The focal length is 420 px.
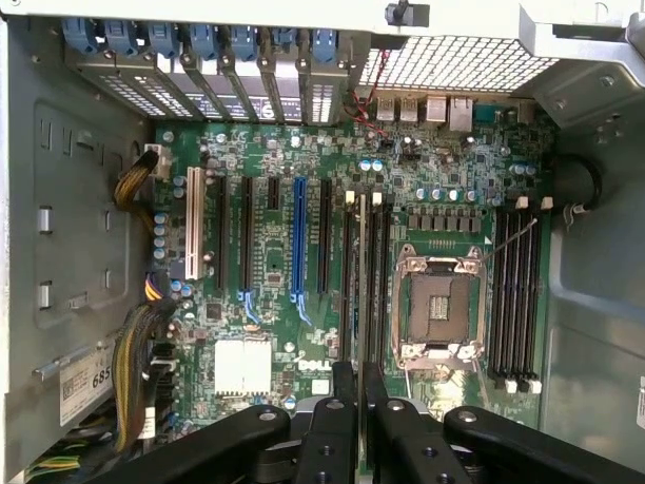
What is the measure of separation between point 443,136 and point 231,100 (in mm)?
165

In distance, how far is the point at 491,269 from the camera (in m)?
0.338

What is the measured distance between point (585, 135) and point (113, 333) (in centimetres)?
36.3

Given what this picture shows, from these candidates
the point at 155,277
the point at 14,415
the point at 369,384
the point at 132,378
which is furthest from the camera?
the point at 155,277

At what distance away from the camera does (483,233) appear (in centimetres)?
33.6

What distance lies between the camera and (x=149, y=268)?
1.075 feet

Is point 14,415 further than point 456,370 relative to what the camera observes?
No

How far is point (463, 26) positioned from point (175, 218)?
241 mm

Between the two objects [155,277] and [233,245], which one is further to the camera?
[233,245]

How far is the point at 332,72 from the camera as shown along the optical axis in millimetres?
221

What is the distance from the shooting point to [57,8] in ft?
0.574

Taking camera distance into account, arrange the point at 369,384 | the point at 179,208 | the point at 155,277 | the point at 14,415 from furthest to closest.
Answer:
the point at 179,208 > the point at 155,277 > the point at 14,415 > the point at 369,384

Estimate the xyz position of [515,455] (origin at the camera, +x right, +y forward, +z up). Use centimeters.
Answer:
(4.2, 8.7, -4.6)

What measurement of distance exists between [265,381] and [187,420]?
7.3 cm

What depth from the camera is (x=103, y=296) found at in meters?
0.268

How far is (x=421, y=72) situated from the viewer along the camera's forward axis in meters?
0.264

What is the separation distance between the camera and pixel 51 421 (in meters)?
0.217

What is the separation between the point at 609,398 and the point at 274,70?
293mm

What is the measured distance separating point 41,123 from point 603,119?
318 millimetres

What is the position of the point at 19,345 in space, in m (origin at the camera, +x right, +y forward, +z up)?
(-0.141, 0.190, -0.048)

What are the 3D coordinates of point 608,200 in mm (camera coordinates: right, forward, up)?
(195, 280, 28)

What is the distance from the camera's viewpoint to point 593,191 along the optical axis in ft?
0.953
